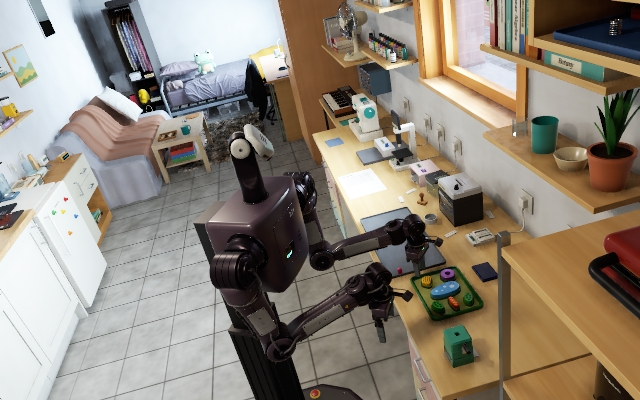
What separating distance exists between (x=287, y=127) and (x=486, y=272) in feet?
13.15

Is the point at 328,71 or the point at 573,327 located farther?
the point at 328,71

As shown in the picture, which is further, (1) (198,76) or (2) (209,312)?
(1) (198,76)

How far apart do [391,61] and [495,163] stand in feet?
3.30

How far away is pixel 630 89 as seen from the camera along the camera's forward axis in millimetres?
1180

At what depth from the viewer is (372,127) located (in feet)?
10.30

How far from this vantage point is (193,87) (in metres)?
6.78

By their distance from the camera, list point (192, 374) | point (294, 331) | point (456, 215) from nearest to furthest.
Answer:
point (294, 331) < point (456, 215) < point (192, 374)

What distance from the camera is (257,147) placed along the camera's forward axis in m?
1.25

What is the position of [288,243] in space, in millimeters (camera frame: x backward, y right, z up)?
(-1389, -93, -129)

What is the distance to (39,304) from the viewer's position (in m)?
2.87

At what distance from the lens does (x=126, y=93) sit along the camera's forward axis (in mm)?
7157

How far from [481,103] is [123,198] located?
3.93 meters

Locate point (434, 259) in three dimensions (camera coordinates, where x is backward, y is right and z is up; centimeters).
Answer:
(-196.5, 47.9, -24.9)

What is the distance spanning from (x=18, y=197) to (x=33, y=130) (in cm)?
144.3

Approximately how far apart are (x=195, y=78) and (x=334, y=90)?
11.094 feet

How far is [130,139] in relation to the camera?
5460mm

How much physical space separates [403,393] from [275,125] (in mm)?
4454

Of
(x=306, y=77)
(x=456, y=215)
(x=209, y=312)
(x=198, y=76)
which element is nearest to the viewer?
(x=456, y=215)

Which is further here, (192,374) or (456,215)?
(192,374)

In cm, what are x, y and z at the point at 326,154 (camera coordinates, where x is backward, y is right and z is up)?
(-313.2, 4.3, 30.4)

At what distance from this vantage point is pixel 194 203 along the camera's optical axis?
4.68 m

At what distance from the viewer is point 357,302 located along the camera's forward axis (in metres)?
1.41
